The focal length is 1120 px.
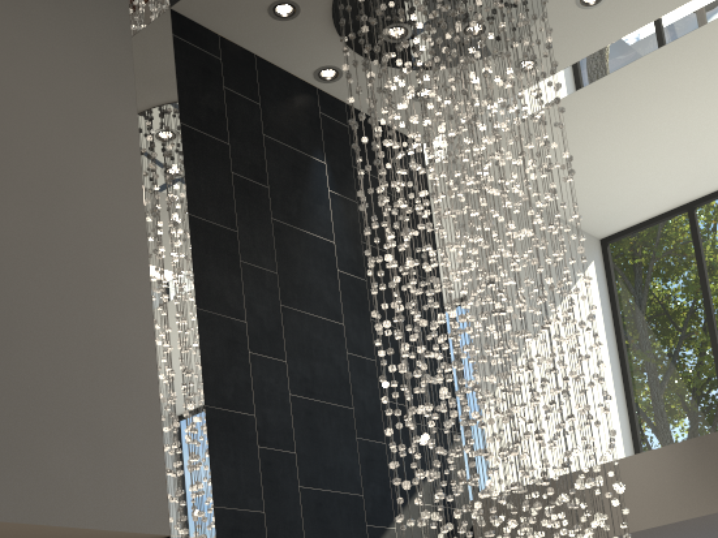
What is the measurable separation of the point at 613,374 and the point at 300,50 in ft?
13.6

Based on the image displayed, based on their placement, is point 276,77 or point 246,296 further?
point 276,77

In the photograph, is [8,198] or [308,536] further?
[308,536]

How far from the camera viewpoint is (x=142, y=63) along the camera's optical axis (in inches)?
264

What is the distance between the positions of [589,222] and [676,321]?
3.86ft

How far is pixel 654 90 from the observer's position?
27.4ft

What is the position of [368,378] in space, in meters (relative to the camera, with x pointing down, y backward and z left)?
(0.69, -7.22, -0.06)

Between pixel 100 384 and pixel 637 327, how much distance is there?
580cm

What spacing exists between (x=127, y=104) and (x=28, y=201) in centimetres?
100

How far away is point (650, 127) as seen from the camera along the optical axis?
8785 millimetres

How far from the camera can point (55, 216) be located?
5813mm

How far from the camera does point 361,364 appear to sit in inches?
284

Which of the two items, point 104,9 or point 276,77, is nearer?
point 104,9

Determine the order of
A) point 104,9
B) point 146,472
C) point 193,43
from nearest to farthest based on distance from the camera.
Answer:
1. point 146,472
2. point 104,9
3. point 193,43

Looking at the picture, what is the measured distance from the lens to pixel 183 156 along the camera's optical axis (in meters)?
6.68

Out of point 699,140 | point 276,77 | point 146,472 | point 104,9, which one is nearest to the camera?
point 146,472

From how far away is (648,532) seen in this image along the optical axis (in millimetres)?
7088

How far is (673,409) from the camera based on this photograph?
9.60m

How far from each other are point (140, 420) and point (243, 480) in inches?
27.8

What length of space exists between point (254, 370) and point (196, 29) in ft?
6.86

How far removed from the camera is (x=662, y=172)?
31.1ft

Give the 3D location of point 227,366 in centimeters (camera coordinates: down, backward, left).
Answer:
(54, -632, 73)

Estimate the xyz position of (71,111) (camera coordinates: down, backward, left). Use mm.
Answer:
(-766, -6162, 1461)
